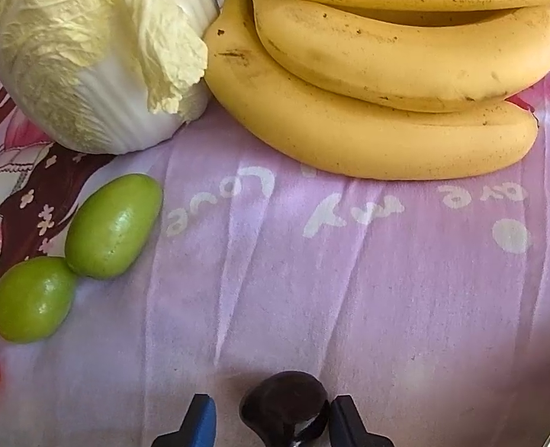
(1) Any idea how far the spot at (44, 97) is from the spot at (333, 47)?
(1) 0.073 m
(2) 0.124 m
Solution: 2
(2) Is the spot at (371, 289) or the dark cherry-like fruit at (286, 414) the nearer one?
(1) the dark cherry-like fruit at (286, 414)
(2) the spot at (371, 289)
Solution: 1
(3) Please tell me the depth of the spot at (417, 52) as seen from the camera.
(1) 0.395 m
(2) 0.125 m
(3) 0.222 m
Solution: 2
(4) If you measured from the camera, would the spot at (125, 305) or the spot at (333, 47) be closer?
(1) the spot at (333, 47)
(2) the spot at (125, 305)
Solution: 1
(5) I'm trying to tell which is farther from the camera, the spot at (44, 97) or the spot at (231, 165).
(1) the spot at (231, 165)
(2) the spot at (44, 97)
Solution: 1
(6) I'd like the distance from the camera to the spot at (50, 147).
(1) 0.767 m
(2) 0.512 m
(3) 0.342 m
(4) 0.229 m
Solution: 4
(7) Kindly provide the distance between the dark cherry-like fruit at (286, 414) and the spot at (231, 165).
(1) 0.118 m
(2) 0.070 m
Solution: 1
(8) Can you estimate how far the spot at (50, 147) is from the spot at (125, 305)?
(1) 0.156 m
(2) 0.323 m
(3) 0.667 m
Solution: 1
